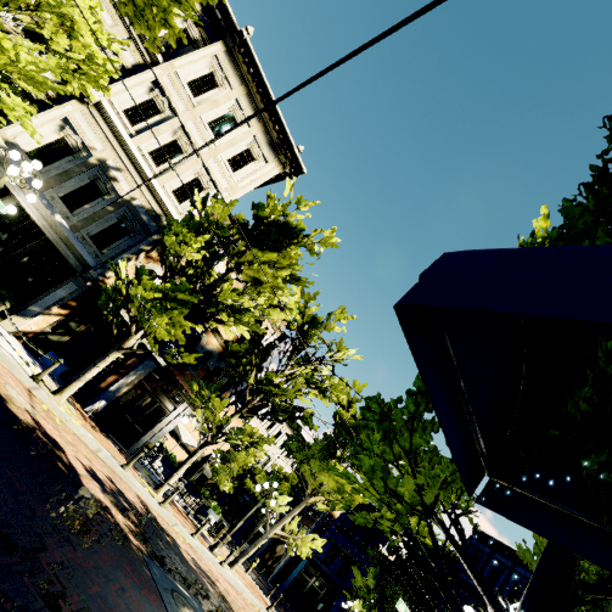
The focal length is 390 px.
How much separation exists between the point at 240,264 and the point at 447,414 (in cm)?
1164

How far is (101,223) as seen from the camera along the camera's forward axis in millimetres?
15007

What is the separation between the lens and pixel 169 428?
56.5ft

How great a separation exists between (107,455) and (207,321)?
17.4ft

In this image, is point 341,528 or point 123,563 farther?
point 341,528

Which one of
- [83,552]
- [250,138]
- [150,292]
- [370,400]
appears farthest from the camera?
[250,138]

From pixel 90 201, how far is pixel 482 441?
1582cm

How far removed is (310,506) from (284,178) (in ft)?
102

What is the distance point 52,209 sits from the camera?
542 inches

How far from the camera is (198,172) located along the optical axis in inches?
670

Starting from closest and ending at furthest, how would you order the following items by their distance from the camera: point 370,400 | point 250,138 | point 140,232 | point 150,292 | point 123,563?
point 370,400 → point 123,563 → point 150,292 → point 140,232 → point 250,138

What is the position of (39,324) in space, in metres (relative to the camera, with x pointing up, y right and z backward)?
(-0.72, -9.82, -14.20)

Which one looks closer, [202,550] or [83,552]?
[83,552]

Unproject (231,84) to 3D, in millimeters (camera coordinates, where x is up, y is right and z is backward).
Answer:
(9524, -3226, -17563)

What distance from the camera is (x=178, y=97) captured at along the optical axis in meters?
16.3

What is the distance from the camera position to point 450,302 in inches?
79.6

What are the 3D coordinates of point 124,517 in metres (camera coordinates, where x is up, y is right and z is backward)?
(-4.70, -4.01, -8.25)

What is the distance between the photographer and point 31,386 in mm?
10107

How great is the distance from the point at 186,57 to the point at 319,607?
34731 millimetres

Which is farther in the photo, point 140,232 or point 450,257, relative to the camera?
point 140,232

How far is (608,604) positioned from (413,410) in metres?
6.32

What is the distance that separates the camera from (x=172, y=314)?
11.5 metres

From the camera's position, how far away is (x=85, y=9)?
930 centimetres
